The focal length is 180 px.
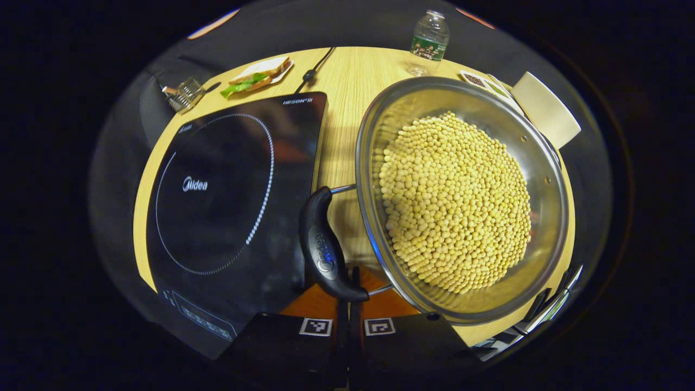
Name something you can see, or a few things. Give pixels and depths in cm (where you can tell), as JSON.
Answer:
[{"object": "black induction cooktop", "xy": [217, 206], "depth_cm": 12.9}, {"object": "small seasoning tray", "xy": [478, 80]}, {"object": "wire utensil", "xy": [185, 95]}, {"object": "water bottle", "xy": [429, 41]}, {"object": "wooden table", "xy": [347, 98]}, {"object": "white box", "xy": [545, 108]}]

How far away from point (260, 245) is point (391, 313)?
108 mm

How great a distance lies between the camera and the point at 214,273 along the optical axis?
0.363ft

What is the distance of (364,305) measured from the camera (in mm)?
84

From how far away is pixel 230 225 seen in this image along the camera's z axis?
12.5 cm

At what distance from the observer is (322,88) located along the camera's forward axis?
19.2 centimetres

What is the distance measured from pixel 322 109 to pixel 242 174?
0.105 metres

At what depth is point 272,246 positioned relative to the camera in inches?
4.77

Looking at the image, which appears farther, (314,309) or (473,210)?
(473,210)

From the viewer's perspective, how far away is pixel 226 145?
0.476ft

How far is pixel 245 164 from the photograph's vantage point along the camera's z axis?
139mm

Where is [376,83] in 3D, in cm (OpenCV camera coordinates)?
(4.2, -18.3, 19.1)

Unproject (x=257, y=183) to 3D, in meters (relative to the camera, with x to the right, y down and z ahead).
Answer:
(-0.076, -0.015, 0.135)

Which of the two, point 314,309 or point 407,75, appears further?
point 407,75

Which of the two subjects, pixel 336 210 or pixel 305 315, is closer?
pixel 305 315

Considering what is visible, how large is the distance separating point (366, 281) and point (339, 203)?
3.30 inches

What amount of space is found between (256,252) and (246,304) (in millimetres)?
59

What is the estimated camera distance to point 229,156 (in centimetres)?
14.2
